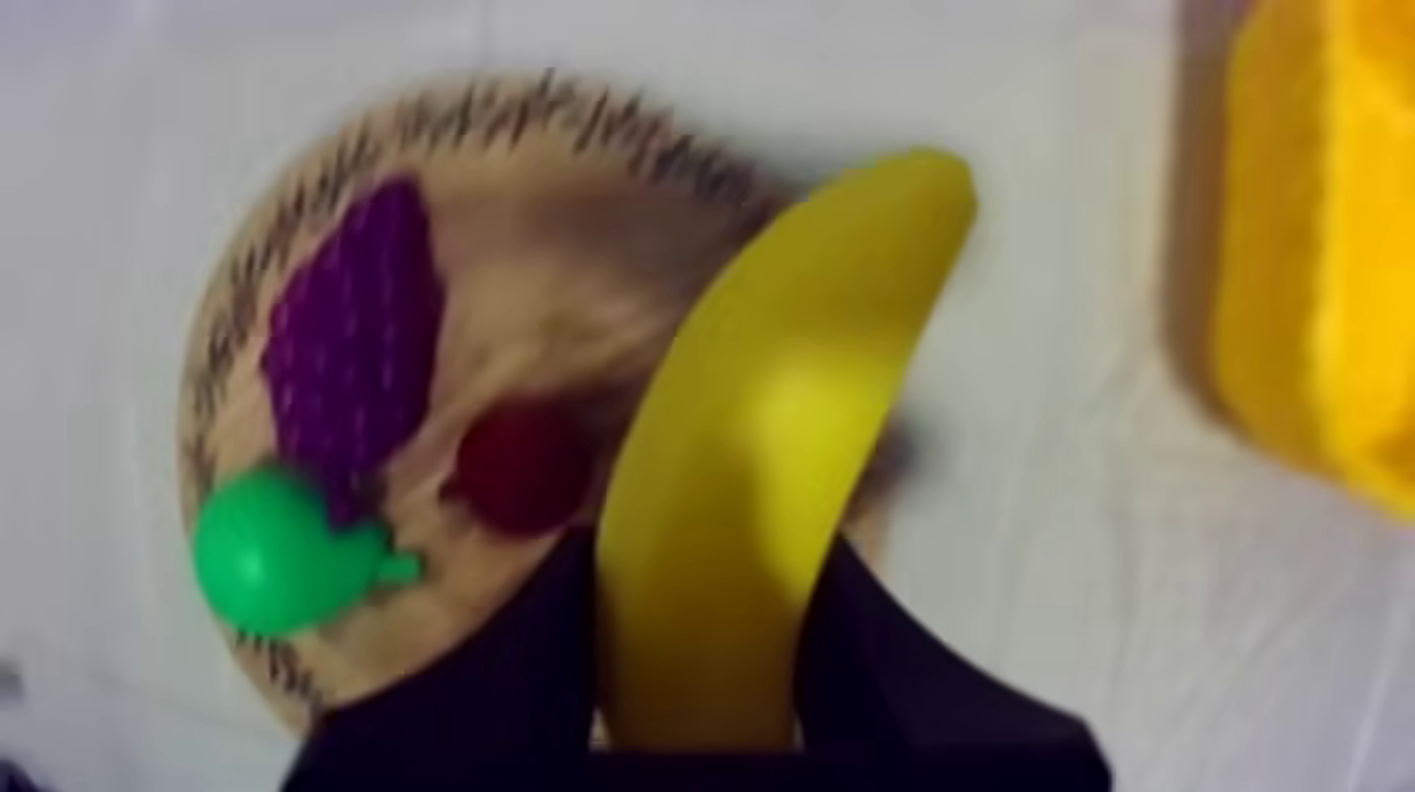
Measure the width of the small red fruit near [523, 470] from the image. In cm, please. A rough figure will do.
5cm
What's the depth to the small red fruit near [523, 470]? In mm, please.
265mm
